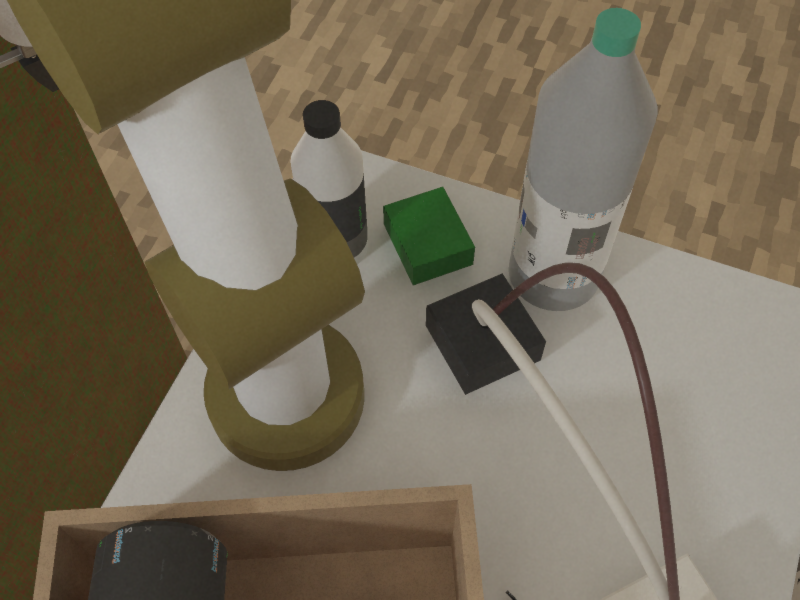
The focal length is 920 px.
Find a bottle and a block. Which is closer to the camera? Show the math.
Bottle: pixel (582, 162), depth ≈ 67.5 cm
Block: pixel (428, 235), depth ≈ 86.6 cm
Depths: 67.5 < 86.6
Answer: bottle
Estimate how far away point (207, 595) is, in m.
0.597
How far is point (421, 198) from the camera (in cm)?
88.8
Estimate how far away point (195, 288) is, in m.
0.585
